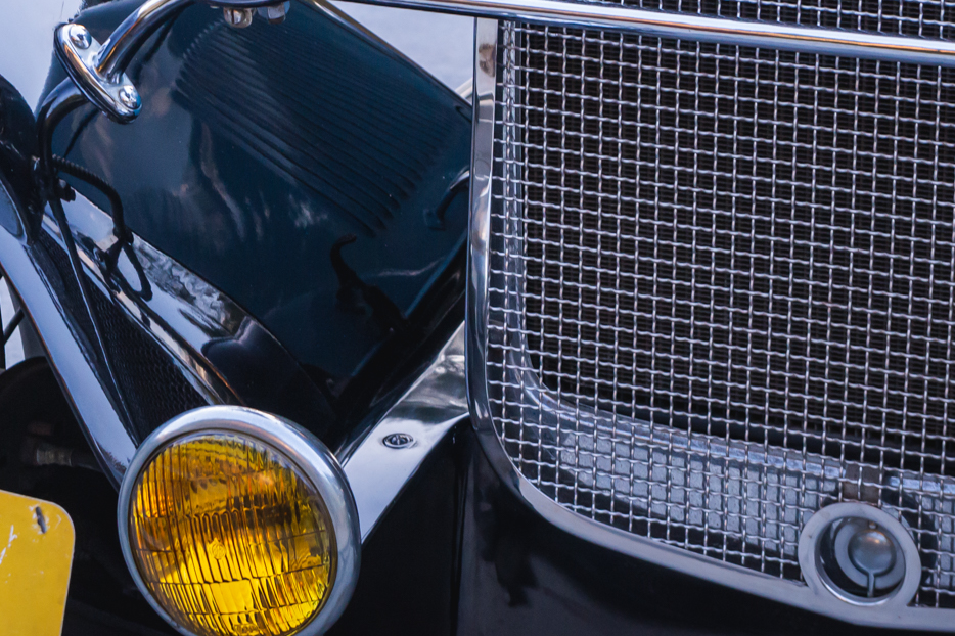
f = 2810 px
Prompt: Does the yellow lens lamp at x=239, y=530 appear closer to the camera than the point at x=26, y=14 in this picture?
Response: yes

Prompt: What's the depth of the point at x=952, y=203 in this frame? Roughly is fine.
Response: 6 ft

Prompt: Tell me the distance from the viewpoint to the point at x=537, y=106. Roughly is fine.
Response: 6 ft

